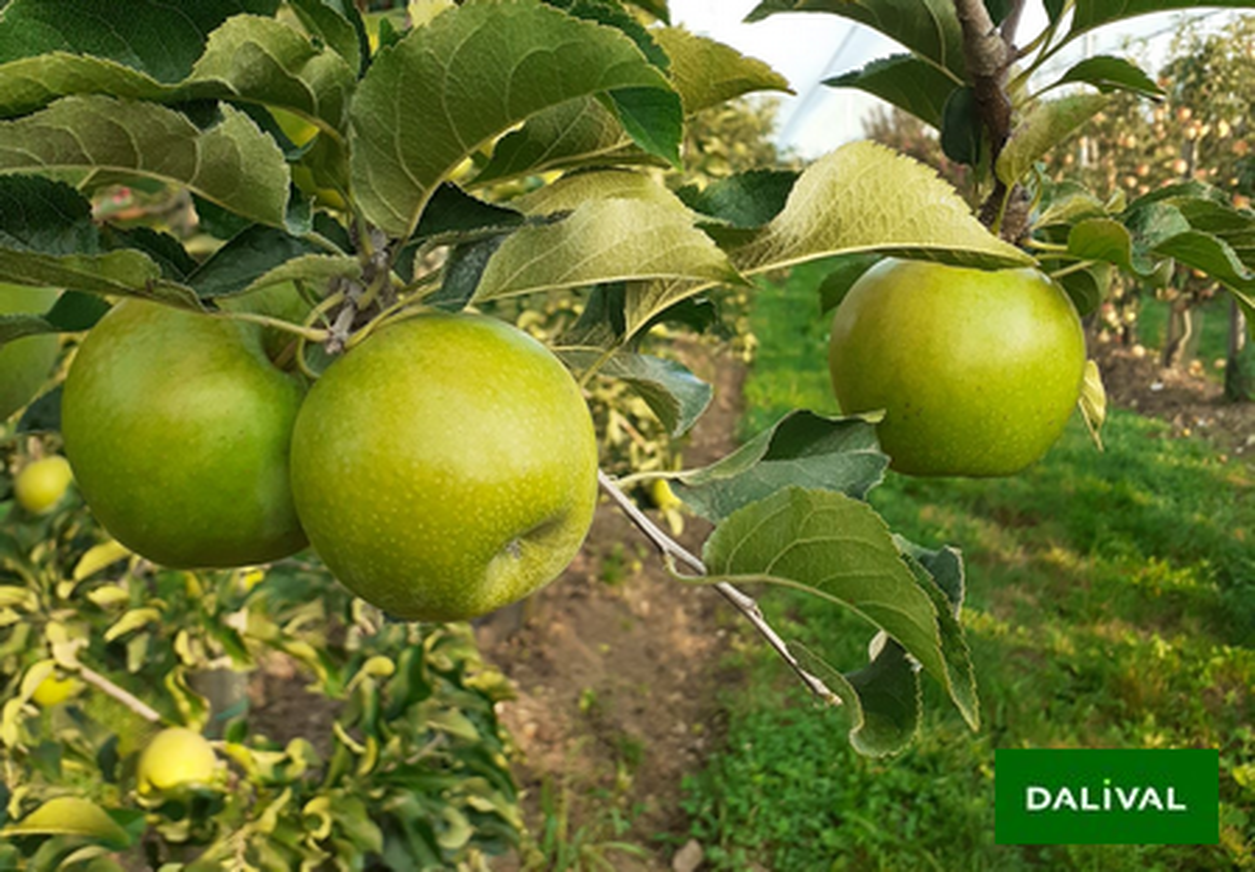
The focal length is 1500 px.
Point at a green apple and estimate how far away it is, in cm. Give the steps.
Location: (445, 468)
Edges: (317, 549), (574, 384)
Apparent size = √((574 − 317)² + (549 − 384)²) = 305 px
Real size ≈ 7.9 cm
Distance from the camera = focal length × real size ÷ apparent size = 1500 × 7.9 ÷ 305 = 38.9 cm
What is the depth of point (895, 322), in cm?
49.4
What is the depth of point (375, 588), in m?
0.393
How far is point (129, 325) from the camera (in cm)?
40.1
